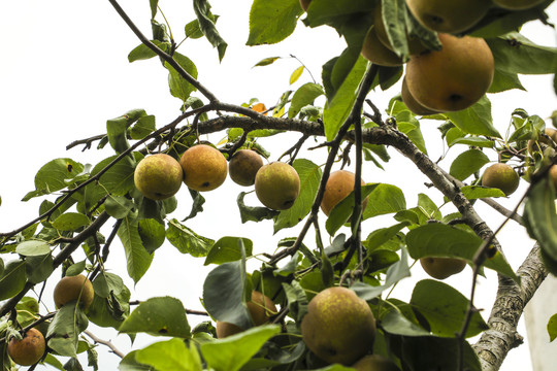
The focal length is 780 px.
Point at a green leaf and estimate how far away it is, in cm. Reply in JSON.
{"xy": [452, 246], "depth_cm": 78.8}
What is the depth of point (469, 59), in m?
0.71
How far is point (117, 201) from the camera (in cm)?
114.8
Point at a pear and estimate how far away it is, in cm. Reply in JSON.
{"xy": [451, 73], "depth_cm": 70.7}
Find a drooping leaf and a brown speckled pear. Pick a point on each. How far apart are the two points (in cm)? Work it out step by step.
Drooping leaf: pixel (445, 308), depth ~ 80.2 cm
Brown speckled pear: pixel (338, 326), depth ~ 71.4 cm
Offset in the image plane ~ 11.6 cm
Depth offset = 80.2 - 71.4 = 8.8 cm
Straight-line distance = sqrt(offset in the image plane**2 + depth offset**2) = sqrt(11.6**2 + 8.8**2) = 14.6 cm
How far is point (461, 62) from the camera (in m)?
0.71
